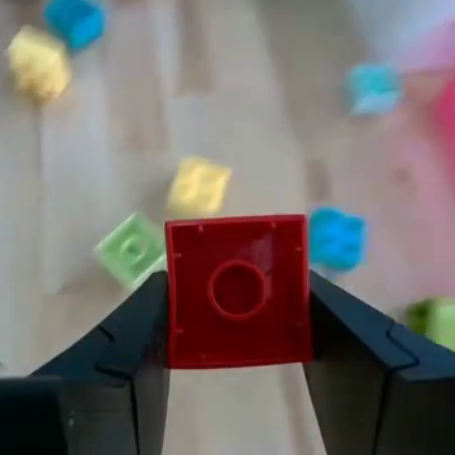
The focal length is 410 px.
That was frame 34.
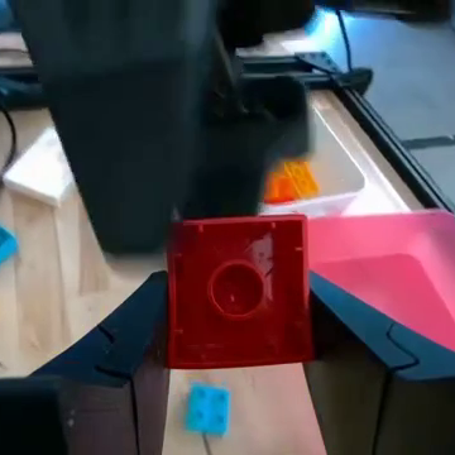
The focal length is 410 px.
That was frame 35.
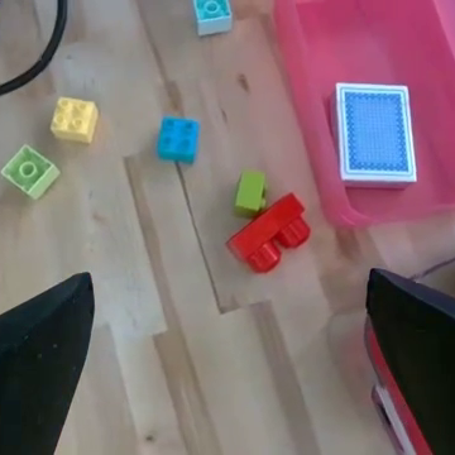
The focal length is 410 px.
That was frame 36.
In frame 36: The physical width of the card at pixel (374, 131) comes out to 63 mm.
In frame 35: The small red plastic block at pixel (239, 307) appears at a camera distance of 89 mm.
